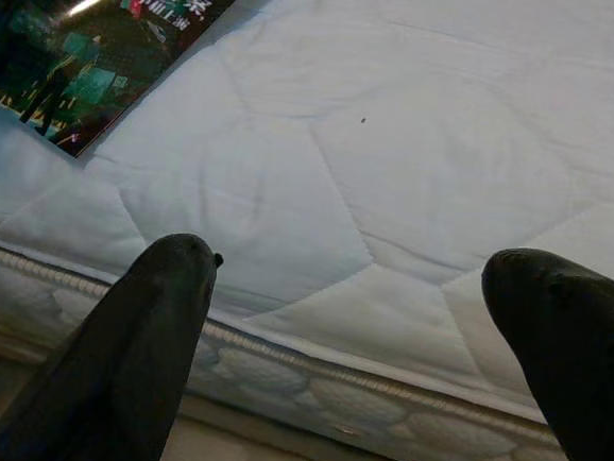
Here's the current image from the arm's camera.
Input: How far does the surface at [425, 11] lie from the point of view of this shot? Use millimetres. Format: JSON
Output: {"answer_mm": 301}
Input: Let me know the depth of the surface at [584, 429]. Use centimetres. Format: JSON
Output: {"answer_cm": 7.0}
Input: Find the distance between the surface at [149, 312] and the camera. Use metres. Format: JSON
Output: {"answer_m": 0.069}
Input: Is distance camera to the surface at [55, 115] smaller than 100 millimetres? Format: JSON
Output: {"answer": false}
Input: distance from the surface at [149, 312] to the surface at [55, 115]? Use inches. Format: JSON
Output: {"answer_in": 9.9}
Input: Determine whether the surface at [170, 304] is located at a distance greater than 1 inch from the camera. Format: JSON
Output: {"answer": true}
